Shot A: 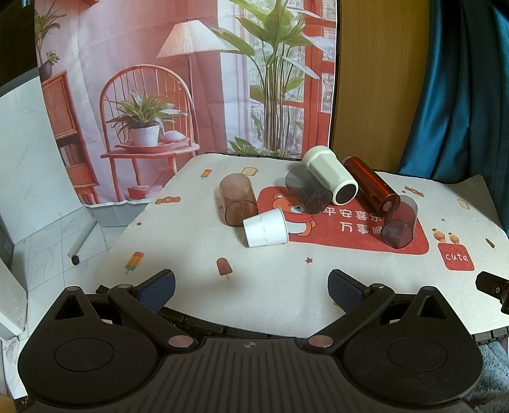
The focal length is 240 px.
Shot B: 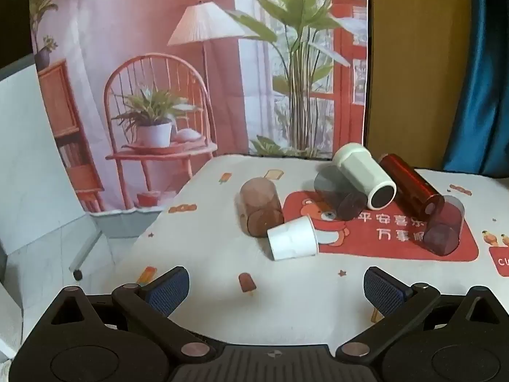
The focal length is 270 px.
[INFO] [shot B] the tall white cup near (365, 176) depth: 482 mm
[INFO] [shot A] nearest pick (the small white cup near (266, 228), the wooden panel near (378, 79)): The small white cup
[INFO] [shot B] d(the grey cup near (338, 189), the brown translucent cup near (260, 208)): 140 mm
